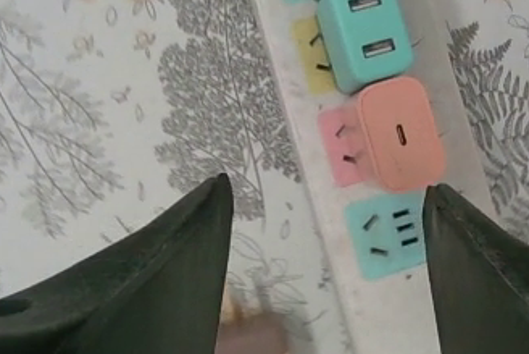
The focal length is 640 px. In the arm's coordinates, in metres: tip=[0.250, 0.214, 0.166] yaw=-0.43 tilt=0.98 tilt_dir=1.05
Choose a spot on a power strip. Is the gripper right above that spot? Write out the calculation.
Power strip: pixel (383, 325)
Going straight down, the gripper lands at: (288, 188)
Gap right in the image ≈ 0.040 m
Gap up in the image ≈ -0.059 m
Image right, in the arm's axes = (cos(yaw), sin(yaw)) = (cos(-0.43), sin(-0.43)) = (0.909, -0.417)
Image up, in the arm's axes = (-sin(yaw), cos(yaw)) = (0.417, 0.909)
Move = gap right × image right + gap up × image up = 0.040 × (0.909, -0.417) + (-0.059) × (0.417, 0.909) = (0.012, -0.070) m
Goal = tip + move = (0.250, 0.214) + (0.012, -0.070) = (0.262, 0.144) m
Distance to move = √(0.012² + (-0.070)²) = 0.071 m
Lined up (within 0.02 m)? 0.071 ≥ 0.02, so no
